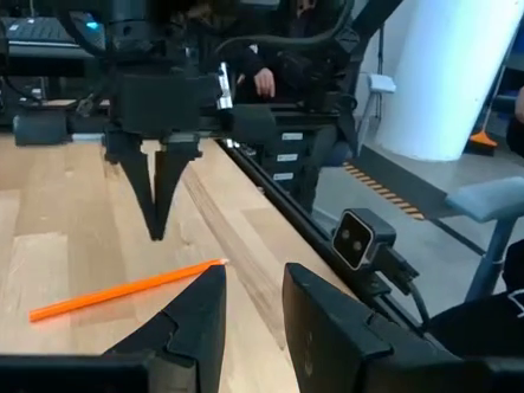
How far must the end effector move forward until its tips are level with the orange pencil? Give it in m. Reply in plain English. About 0.159 meters along the axis.
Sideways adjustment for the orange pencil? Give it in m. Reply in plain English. My estimate is 0.117 meters left.
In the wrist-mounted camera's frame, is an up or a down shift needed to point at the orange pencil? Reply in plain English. Down in the wrist-cam view.
